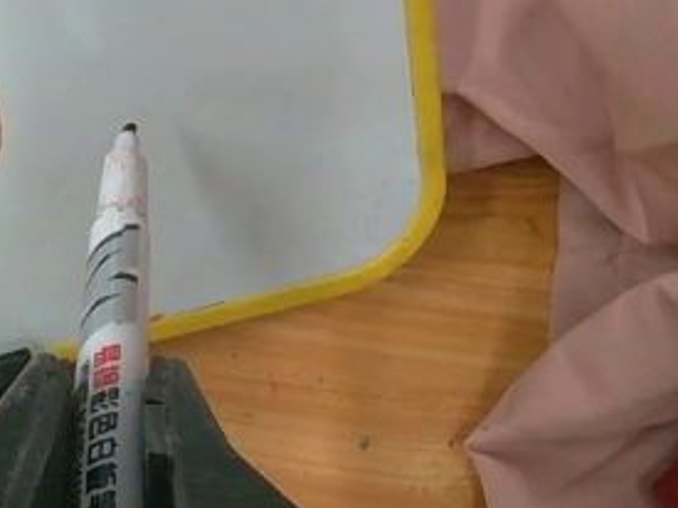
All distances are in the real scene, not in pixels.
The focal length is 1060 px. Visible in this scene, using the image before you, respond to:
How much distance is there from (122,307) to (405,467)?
0.128 m

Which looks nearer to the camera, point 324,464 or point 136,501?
point 136,501

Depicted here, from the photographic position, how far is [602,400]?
0.226 m

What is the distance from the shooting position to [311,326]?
270 millimetres

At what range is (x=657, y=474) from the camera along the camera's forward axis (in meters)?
0.248

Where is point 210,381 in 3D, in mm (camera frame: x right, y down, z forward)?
(-33, 32, 265)

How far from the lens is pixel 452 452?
0.262m

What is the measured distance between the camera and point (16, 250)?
0.708 feet

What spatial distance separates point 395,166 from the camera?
0.735 ft

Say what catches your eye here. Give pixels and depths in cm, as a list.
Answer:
- marker [107,378]: 13.0 cm

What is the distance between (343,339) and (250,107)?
80 millimetres

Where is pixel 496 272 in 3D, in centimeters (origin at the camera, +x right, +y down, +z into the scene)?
(3.8, 0.5, 27.6)

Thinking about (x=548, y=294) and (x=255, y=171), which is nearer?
(x=255, y=171)

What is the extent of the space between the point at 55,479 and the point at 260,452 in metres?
0.156

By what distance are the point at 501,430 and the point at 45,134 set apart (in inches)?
4.70

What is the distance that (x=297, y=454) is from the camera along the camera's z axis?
10.24 inches

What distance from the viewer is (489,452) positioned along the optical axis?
0.816 feet

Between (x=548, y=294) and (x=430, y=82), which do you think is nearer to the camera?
(x=430, y=82)
